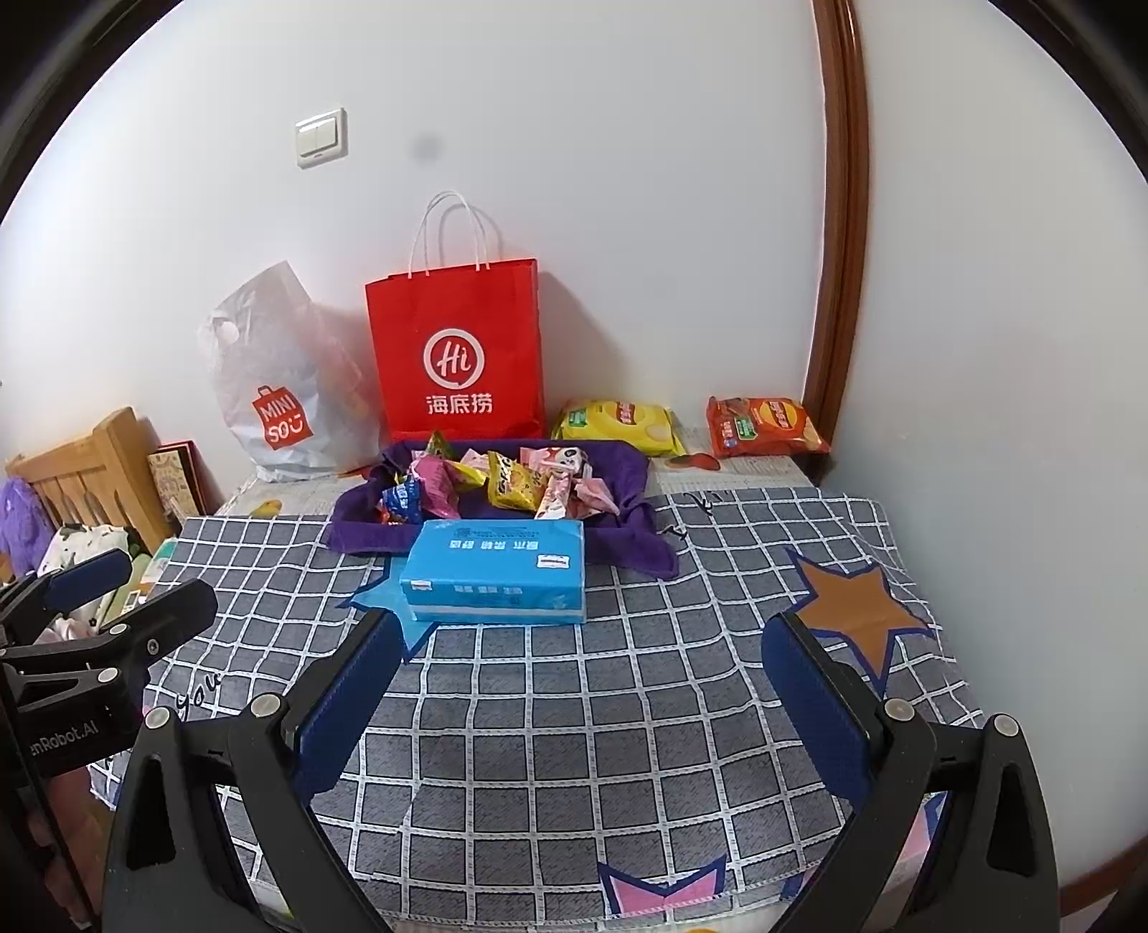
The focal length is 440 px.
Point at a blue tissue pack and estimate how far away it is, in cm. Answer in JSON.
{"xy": [472, 571], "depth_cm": 35.2}
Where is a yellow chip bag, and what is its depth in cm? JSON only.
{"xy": [643, 425], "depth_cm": 63.9}
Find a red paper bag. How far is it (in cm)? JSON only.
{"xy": [456, 338], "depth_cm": 53.3}
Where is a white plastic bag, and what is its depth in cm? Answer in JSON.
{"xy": [293, 396], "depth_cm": 51.0}
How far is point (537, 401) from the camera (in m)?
0.58
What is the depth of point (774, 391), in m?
0.71
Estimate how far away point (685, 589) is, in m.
0.41
